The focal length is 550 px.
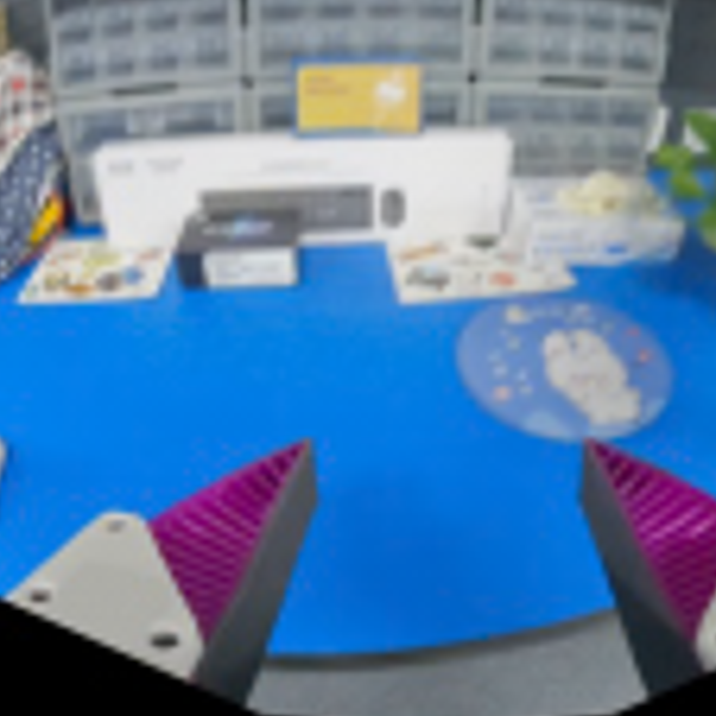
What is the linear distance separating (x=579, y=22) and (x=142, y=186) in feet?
1.96

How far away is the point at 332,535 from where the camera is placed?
1.308 feet

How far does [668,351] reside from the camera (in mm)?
516

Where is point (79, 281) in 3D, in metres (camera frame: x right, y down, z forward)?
(-0.362, -0.078, 0.646)

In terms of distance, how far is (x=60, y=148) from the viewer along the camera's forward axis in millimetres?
669

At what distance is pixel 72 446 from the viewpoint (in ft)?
1.49

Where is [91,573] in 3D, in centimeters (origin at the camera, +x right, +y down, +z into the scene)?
(-5.2, 4.5, 9.2)

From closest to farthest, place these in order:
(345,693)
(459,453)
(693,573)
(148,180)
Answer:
(693,573)
(459,453)
(148,180)
(345,693)

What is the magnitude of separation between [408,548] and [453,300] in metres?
0.31

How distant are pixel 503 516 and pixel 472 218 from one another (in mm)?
409

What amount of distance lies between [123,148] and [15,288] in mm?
242

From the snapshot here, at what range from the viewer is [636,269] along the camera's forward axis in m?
0.63

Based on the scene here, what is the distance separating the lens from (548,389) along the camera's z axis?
0.49m

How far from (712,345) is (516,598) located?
0.37m

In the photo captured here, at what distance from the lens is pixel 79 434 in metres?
0.47

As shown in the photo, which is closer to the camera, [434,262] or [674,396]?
[674,396]

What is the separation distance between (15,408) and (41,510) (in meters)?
0.14

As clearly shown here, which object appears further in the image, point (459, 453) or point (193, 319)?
point (193, 319)

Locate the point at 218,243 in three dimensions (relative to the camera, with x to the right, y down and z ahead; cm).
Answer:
(-16.0, -12.3, 60.7)

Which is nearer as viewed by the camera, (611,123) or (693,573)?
(693,573)

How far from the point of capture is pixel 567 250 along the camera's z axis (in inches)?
24.62

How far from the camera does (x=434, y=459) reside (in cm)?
44.7

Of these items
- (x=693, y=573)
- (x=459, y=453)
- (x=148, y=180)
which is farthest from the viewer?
(x=148, y=180)
